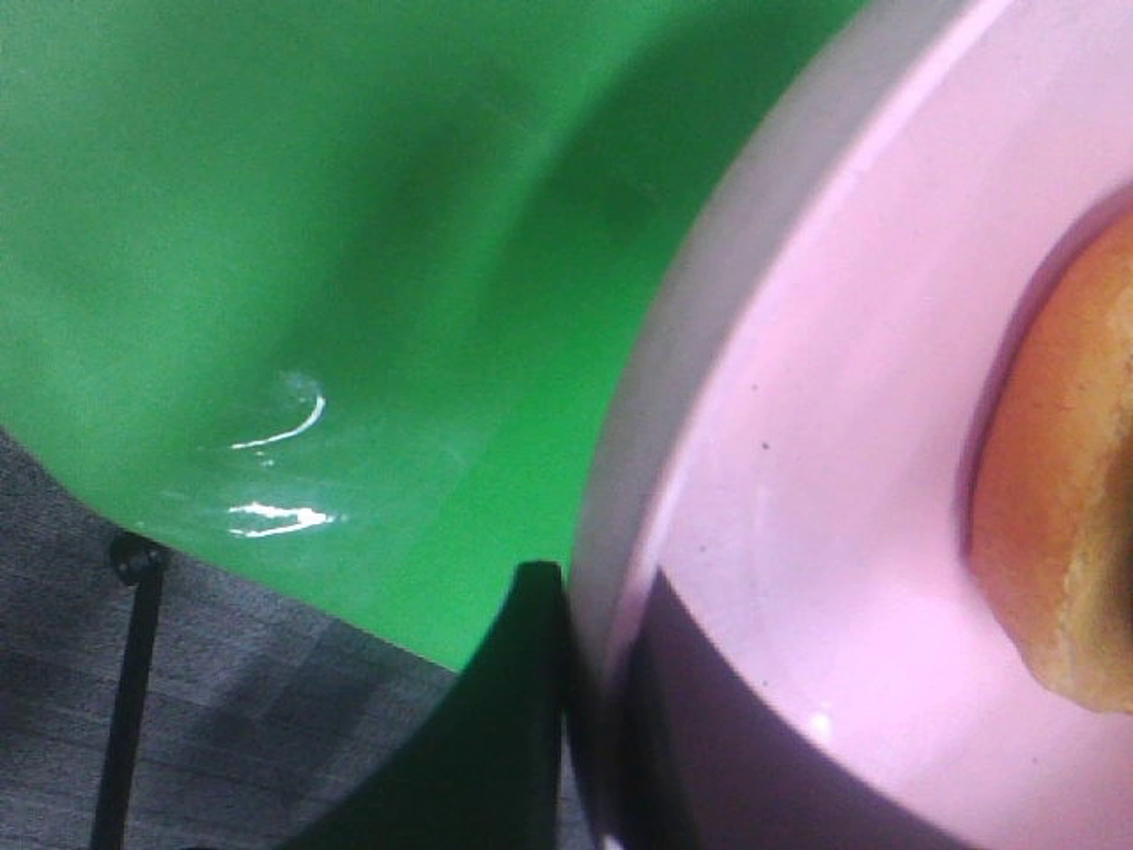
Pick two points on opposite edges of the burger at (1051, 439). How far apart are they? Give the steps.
Physical size ≈ 6.9 cm
Edges: (1051, 291), (1051, 689)
Size in the image = 689 − 291 = 398 px
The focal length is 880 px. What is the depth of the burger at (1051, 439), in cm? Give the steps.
Distance from the camera = focal length × physical size / size in the image = 880 × 6.9 / 398 = 15.3 cm
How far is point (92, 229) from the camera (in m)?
0.16
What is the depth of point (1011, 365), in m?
0.15
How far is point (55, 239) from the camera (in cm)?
15.4
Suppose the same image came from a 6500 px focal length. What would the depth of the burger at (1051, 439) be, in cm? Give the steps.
Distance from the camera = focal length × physical size / size in the image = 6500 × 6.9 / 398 = 112.7 cm
